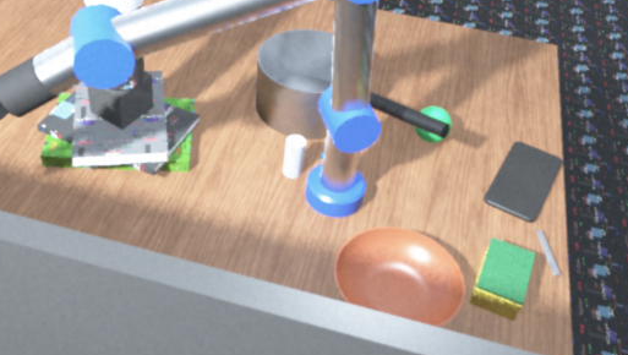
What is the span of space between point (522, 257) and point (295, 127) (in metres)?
0.38

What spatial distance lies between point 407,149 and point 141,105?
41.5 cm

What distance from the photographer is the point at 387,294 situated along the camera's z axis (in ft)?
3.04

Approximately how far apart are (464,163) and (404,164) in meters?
0.10

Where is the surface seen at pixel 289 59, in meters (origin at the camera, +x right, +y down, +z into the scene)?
(-0.041, -0.200, 1.206)

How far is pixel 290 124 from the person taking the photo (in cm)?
110.8

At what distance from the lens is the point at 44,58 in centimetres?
73.8

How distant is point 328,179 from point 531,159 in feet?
1.15

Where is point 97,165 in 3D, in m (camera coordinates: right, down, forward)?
(-0.314, -0.017, 1.024)

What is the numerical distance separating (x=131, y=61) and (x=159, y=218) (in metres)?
0.30

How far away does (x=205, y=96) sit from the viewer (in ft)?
3.86

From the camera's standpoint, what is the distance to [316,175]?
102.0cm

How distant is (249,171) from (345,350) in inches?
26.37

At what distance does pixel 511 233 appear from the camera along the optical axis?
40.67 inches

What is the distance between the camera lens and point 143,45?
74.0 cm

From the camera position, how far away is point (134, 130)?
40.13 inches

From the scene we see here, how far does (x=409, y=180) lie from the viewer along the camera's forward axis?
1.09m

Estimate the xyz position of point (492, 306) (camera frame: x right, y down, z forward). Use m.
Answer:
(0.222, 0.160, 0.921)
